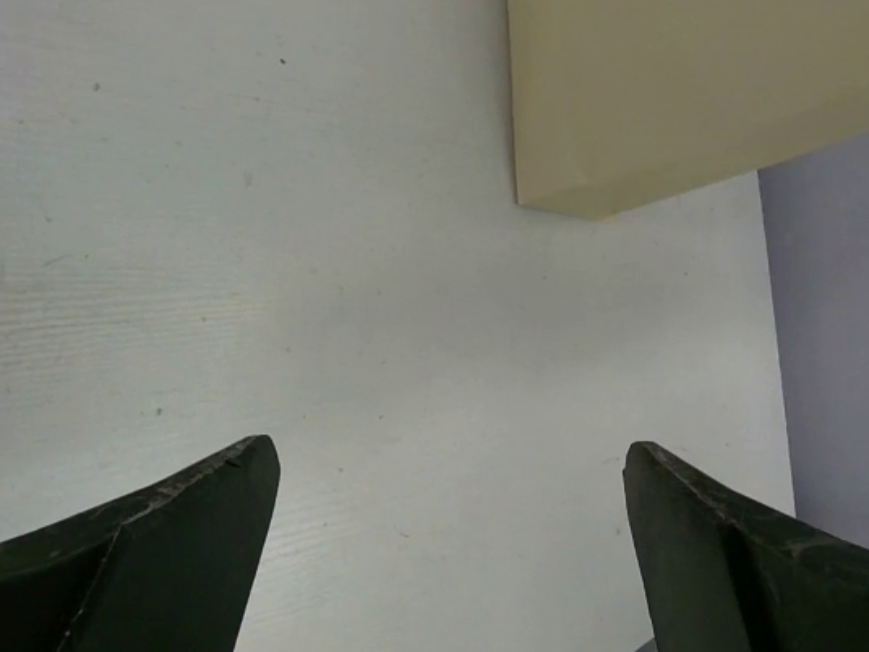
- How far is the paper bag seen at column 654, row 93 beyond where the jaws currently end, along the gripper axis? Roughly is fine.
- The approach-axis offset between the TCP and the paper bag seen at column 654, row 93 is 27 cm.
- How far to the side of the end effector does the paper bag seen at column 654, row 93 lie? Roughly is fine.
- The horizontal offset in the image from the tool tip to the paper bag seen at column 654, row 93 is 11 cm to the right.
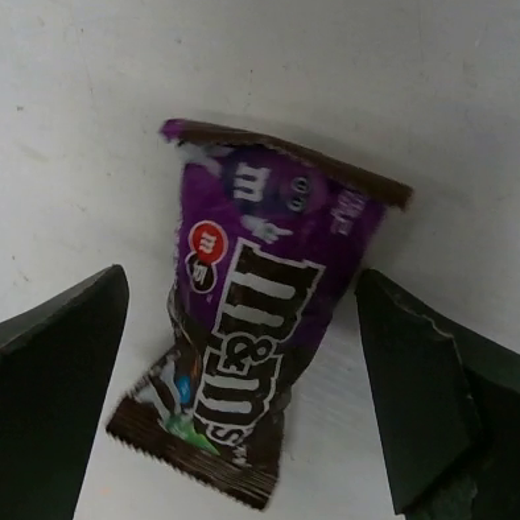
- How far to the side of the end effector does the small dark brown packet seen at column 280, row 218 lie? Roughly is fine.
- The horizontal offset in the image from the tool tip to the small dark brown packet seen at column 280, row 218 is 1 cm to the right.
